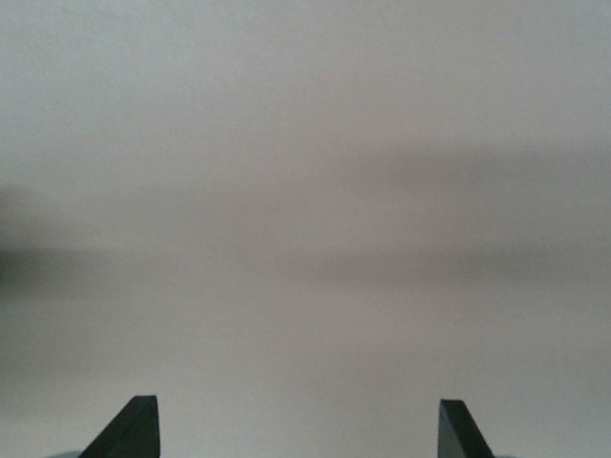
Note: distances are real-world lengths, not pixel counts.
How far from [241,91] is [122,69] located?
0.330 ft

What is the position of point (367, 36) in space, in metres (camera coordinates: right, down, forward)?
(0.051, -0.157, 0.392)

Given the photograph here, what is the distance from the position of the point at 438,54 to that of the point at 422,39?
0.060 feet

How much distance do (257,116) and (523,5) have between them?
0.234 meters

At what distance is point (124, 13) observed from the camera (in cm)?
40.0

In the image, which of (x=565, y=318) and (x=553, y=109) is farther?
(x=565, y=318)

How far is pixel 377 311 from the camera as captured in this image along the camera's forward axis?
0.466m

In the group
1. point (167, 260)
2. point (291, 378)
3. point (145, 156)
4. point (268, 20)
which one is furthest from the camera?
point (291, 378)

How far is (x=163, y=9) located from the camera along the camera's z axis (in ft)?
1.300

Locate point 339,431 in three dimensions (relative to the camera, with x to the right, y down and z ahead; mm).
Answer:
(37, 216, 512)

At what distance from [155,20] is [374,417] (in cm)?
43.0

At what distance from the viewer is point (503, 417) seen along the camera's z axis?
0.494 meters

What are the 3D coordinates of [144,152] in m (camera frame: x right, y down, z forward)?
(-0.142, -0.067, 0.434)

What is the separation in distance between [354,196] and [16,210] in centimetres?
31.2

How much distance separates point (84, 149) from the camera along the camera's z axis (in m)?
0.437

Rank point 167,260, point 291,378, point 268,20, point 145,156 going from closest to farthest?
point 268,20 < point 145,156 < point 167,260 < point 291,378

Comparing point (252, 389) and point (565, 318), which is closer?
point (565, 318)

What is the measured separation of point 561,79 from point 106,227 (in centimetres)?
42.3

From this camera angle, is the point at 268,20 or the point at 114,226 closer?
the point at 268,20

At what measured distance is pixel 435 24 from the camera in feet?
1.264

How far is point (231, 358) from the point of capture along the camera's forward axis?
1.618 feet

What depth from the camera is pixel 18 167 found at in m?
0.446

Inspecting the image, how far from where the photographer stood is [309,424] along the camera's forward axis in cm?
51.2
